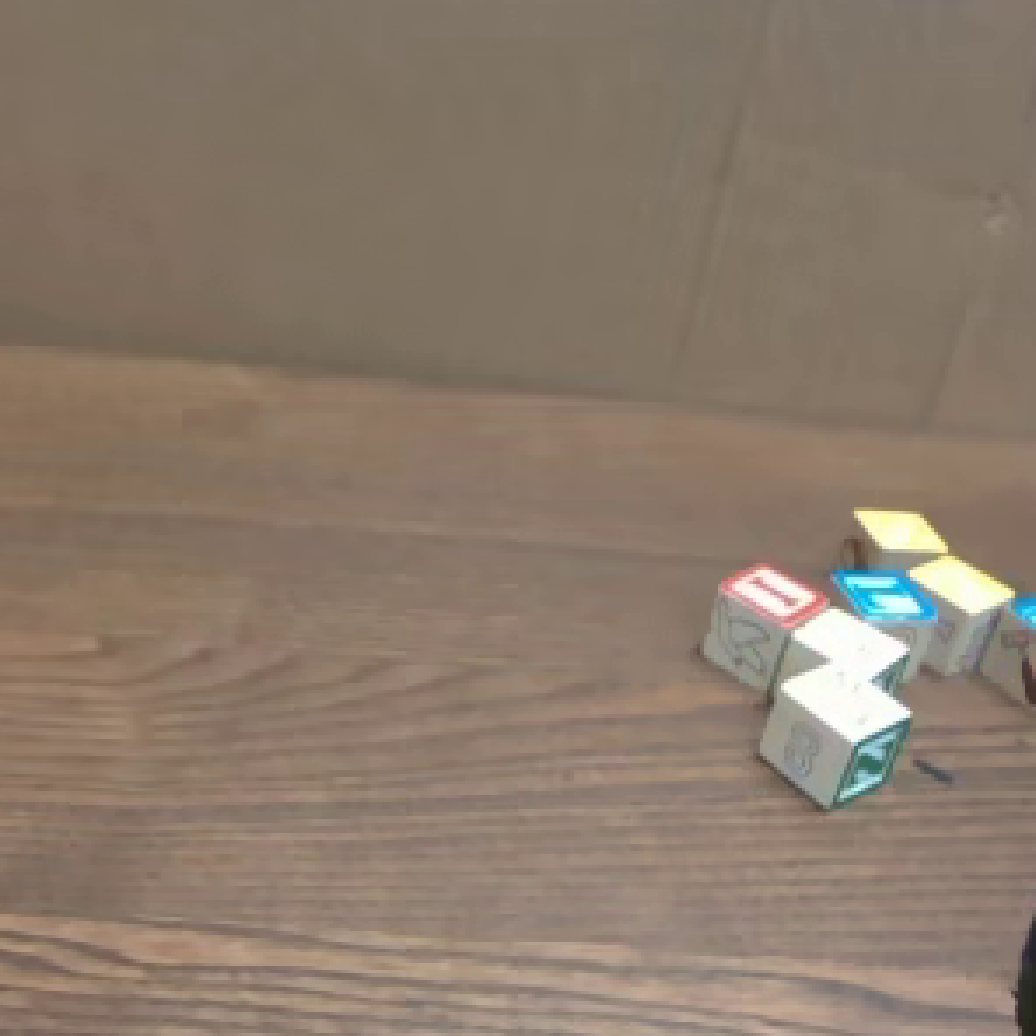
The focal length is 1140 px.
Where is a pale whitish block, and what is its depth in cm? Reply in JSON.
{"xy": [838, 726], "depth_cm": 34.9}
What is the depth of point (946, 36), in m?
0.54
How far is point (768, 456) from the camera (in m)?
0.58
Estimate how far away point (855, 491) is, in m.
0.56
